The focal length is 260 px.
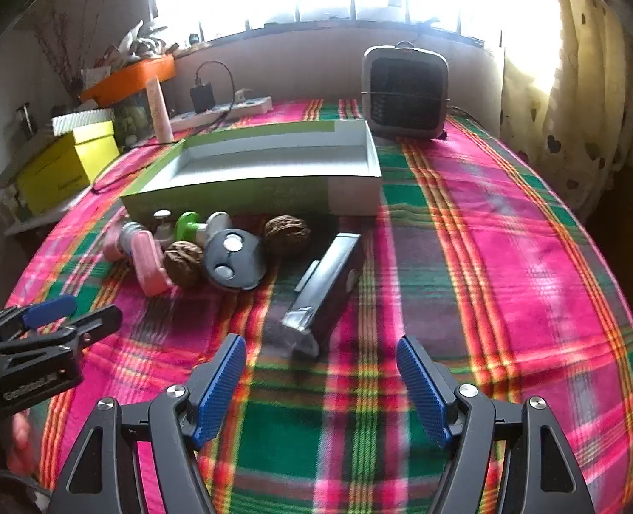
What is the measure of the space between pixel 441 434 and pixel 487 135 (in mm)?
516

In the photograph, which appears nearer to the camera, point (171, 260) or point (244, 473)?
point (244, 473)

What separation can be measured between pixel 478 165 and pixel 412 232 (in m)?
0.190

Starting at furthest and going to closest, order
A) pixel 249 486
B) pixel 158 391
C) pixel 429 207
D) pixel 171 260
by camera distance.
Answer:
1. pixel 429 207
2. pixel 171 260
3. pixel 158 391
4. pixel 249 486

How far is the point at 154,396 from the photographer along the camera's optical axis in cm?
10.8

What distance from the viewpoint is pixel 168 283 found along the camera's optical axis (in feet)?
0.510

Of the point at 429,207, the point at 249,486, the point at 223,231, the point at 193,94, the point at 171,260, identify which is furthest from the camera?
the point at 193,94

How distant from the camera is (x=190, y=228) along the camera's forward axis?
0.548 feet

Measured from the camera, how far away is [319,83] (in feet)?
1.881

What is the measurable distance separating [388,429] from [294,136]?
0.306 m

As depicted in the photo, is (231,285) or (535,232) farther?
(535,232)

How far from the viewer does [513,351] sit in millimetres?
111

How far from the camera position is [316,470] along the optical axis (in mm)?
84

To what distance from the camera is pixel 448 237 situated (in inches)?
7.07

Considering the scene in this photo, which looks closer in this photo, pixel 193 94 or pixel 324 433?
pixel 324 433

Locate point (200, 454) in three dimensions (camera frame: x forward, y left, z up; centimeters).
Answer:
(8.8, 5.6, -9.2)

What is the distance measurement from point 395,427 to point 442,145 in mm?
353

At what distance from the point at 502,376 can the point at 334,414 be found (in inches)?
3.63

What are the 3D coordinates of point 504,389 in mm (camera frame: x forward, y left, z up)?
(97, -98, -68)

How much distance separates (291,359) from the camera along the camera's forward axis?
12.4 centimetres

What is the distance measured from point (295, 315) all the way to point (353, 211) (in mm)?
110

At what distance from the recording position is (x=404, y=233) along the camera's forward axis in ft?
0.606

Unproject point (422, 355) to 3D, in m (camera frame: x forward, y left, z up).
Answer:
(0.089, -0.041, -0.037)
